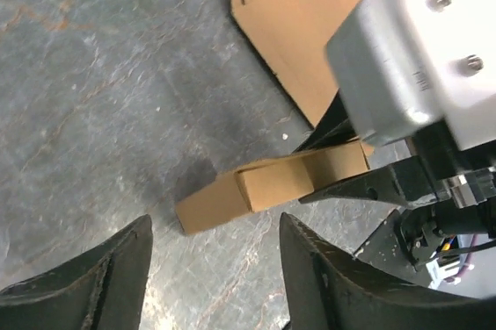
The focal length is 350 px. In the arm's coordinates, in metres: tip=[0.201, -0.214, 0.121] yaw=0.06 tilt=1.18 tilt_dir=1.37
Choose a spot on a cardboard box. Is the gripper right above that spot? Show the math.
Cardboard box: at (260, 185)
Spot straight below the gripper: (129, 239)
Offset right in the image ≈ 0.051 m
Offset up in the image ≈ 0.029 m
Image right, in the arm's axes = (cos(yaw), sin(yaw)) = (cos(0.06), sin(0.06)) = (0.998, 0.060)
Image up, in the arm's axes = (-sin(yaw), cos(yaw)) = (-0.060, 0.998)
Move = offset right · image right + offset up · image up = 0.051 · (0.998, 0.060) + 0.029 · (-0.060, 0.998) = (0.049, 0.032) m
New position = tip + move = (0.201, -0.214) + (0.049, 0.032) = (0.250, -0.182) m
Length of the move = √(0.049² + 0.032²) = 0.059 m
Lined up (within 0.02 m)? 0.059 ≥ 0.02, so no
